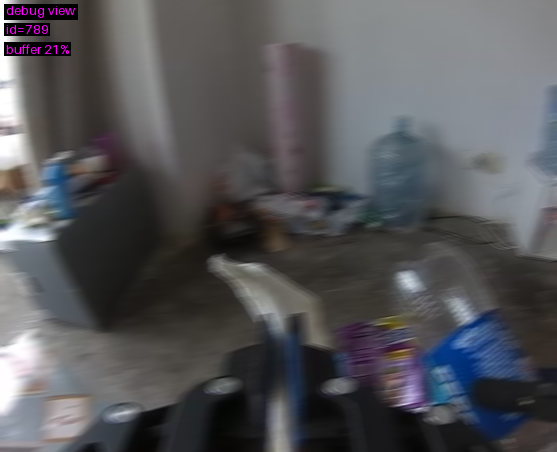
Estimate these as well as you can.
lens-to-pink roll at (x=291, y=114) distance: 55.4 inches
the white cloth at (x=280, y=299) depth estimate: 5.1 inches
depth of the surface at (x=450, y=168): 54.7 inches
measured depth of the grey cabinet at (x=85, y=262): 36.9 inches
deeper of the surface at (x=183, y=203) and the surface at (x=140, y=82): The surface at (x=183, y=203)
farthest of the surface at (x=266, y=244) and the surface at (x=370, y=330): The surface at (x=266, y=244)
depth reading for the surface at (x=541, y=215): 40.6 inches
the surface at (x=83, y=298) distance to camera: 36.2 inches
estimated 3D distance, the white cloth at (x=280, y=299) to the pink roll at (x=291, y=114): 54.5 inches
